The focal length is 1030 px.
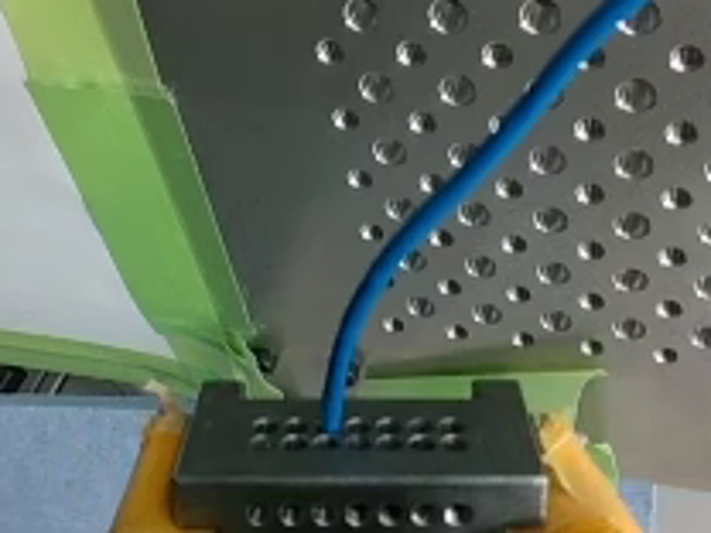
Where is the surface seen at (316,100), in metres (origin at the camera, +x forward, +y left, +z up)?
(0.263, 0.010, 0.042)

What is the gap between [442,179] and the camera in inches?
10.77

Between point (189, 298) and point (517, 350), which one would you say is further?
point (189, 298)

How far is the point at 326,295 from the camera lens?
322 millimetres

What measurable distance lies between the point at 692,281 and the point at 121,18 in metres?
0.16

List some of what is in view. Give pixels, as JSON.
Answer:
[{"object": "blue cable", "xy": [511, 128]}]

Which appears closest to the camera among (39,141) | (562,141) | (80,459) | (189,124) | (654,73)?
(654,73)

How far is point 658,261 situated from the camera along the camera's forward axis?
0.27 m

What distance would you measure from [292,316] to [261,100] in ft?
0.29

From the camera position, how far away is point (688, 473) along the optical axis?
338mm

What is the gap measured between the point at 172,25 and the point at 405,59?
59mm

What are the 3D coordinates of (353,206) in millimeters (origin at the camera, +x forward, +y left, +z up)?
(288, 0, 17)

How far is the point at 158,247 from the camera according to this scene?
12.95 inches

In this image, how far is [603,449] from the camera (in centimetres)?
33.8

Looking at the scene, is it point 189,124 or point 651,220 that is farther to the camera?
point 189,124

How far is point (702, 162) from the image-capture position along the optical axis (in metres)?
0.24

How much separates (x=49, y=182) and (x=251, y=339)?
3.33 inches

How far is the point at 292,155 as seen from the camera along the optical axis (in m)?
0.28
